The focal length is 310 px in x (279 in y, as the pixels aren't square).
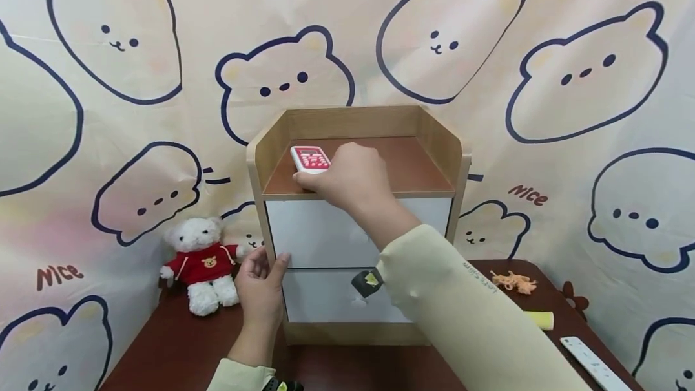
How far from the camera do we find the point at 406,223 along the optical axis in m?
0.337

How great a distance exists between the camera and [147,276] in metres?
0.689

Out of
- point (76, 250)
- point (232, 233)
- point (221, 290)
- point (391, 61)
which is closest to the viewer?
point (76, 250)

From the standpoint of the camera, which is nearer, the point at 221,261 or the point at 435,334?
the point at 435,334

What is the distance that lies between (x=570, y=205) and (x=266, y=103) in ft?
2.462

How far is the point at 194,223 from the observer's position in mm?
751

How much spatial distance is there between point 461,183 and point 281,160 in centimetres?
31.3

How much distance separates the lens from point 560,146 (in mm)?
700

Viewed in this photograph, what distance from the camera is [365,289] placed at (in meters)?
0.352

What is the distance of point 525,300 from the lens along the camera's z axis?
74.7 cm

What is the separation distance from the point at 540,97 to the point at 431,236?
511 mm

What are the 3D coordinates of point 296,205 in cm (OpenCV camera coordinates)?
(-7.6, 1.7, 45.3)

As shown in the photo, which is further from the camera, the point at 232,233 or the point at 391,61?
the point at 232,233

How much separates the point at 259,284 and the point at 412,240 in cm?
26.5

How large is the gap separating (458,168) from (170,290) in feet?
2.486

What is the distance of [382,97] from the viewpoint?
669 mm

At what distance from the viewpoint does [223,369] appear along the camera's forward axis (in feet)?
1.304

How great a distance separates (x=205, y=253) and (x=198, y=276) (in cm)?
6.4

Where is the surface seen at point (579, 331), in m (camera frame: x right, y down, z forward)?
(0.489, 0.320, 0.658)

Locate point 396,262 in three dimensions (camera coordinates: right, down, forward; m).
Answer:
(0.049, 0.074, 0.308)

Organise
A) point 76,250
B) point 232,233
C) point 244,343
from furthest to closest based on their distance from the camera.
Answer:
1. point 232,233
2. point 76,250
3. point 244,343

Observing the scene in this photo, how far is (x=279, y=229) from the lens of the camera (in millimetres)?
476
